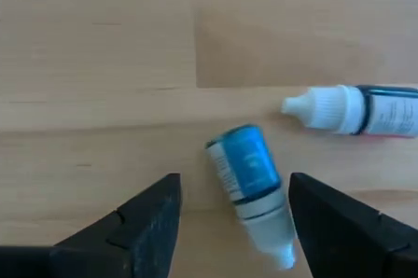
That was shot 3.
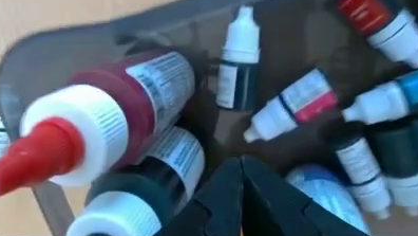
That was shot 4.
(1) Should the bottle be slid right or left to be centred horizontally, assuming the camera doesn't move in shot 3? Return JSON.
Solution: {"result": "left"}
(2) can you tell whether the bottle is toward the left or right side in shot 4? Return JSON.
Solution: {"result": "left"}
